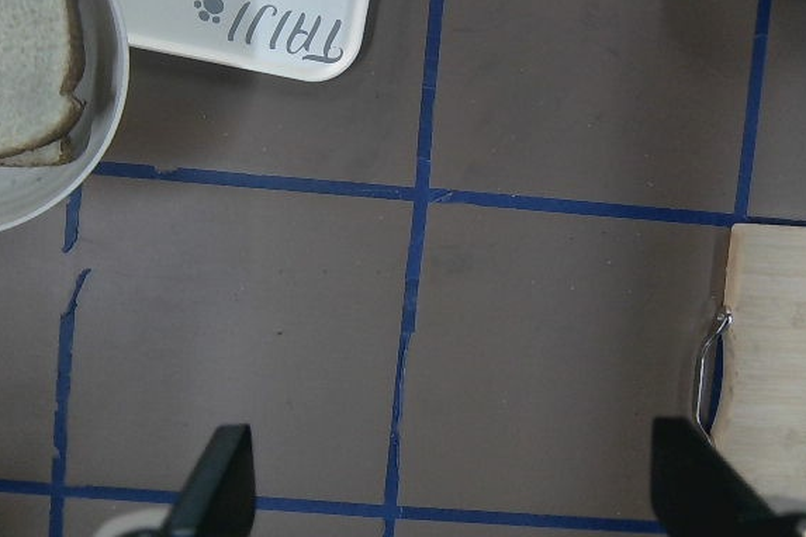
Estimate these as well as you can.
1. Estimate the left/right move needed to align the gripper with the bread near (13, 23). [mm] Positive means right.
-198
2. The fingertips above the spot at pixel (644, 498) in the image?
yes
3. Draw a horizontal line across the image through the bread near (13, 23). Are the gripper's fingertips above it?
no
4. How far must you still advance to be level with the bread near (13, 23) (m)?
0.167
